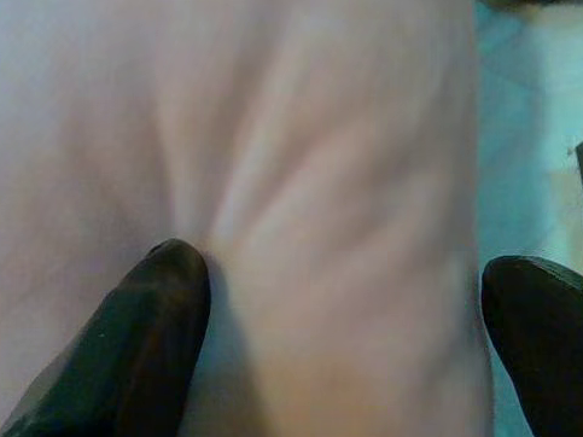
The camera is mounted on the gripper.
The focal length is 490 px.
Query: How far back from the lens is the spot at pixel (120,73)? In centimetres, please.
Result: 10.1 cm
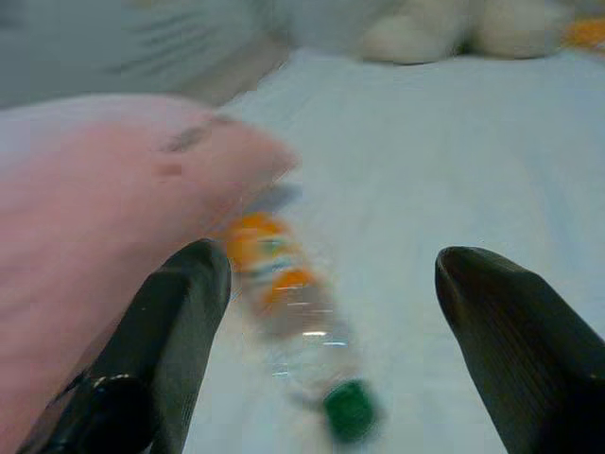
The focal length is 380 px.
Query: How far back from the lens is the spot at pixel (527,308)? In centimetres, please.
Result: 6.8 cm
